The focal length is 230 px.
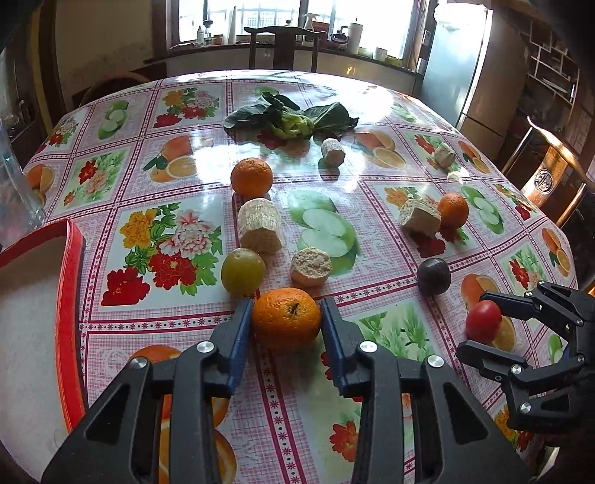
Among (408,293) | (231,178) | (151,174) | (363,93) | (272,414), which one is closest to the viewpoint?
(272,414)

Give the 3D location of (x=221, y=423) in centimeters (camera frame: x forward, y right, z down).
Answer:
(8.7, -3.3, 9.1)

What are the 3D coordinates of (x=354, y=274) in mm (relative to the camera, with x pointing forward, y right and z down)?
(151, 47, 21)

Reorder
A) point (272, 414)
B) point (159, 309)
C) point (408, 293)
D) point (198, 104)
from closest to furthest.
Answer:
point (272, 414)
point (159, 309)
point (408, 293)
point (198, 104)

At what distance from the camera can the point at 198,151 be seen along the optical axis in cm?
22.9

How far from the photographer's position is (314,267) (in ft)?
0.435

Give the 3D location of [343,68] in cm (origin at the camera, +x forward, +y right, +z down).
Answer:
(114.4, 38.2, -115.4)

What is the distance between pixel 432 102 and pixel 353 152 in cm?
152.1

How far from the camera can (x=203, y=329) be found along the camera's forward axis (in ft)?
0.391

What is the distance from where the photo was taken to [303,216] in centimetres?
18.2

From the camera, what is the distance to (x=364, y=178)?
0.738ft

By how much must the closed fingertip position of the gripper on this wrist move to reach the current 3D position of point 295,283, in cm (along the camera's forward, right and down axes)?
(1.3, 0.6, -1.0)

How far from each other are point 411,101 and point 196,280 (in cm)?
56.5

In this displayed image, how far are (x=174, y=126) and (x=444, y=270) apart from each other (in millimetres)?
333

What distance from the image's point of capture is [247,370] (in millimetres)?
108

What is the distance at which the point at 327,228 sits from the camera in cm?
17.5

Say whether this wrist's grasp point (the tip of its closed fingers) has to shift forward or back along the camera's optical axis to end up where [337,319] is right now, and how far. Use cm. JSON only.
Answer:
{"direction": "back", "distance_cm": 3.4}

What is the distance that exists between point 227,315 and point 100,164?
0.861ft

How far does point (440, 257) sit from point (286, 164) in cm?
17.4

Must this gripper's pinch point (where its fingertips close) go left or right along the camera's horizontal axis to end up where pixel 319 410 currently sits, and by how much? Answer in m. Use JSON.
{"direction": "right", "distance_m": 0.018}

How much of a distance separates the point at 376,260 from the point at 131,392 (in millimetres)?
165

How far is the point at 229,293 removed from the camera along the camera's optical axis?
135 mm

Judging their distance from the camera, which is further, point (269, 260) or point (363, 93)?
point (363, 93)

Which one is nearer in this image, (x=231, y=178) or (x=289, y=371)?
(x=289, y=371)

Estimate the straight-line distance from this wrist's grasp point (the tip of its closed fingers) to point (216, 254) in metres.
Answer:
0.058

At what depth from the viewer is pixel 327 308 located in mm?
108

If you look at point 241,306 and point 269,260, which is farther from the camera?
point 269,260
